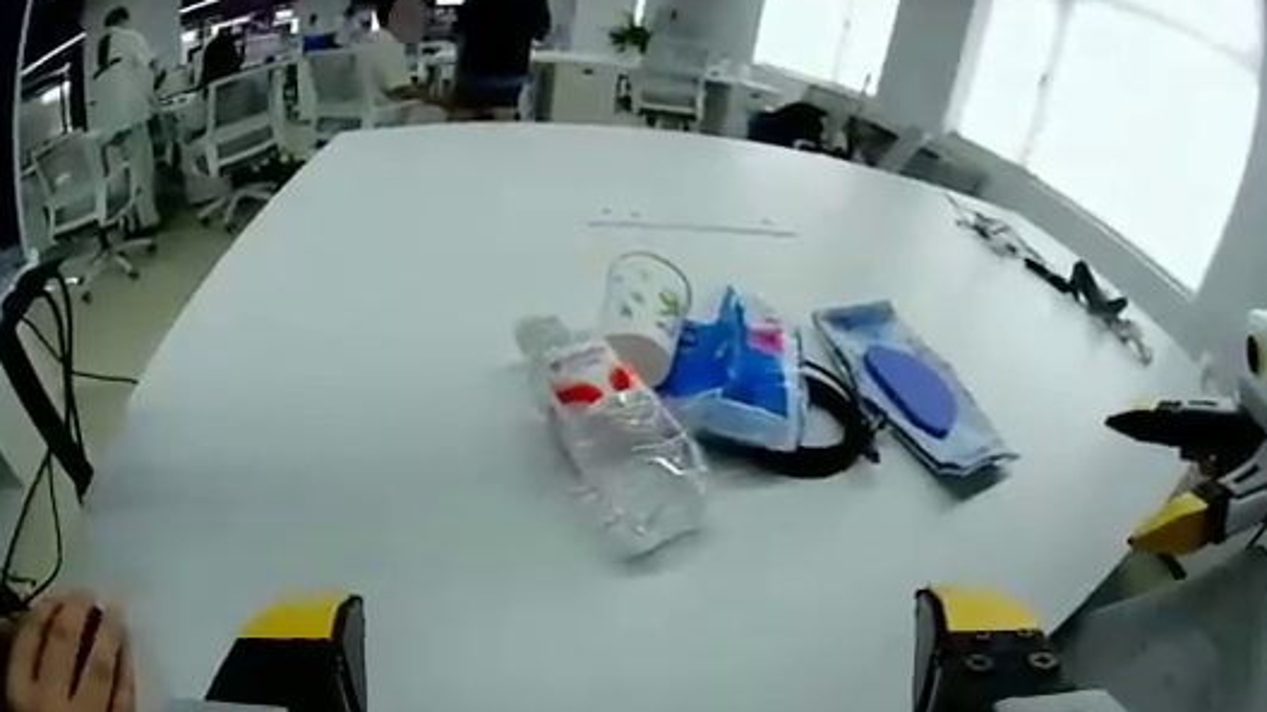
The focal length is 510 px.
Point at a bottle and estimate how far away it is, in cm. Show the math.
Location: (639, 463)
Edge pixels: (564, 447), (658, 400)
Size in the image = sqrt((658 - 564)**2 + (447 - 400)**2) = 105 px
Actual size ~ 5.7 cm
Distance = focal length * actual size / size in the image = 510 * 5.7 / 105 = 27.7 cm
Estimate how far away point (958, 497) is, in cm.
31.4
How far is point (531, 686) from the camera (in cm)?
19.4
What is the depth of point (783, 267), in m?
0.562
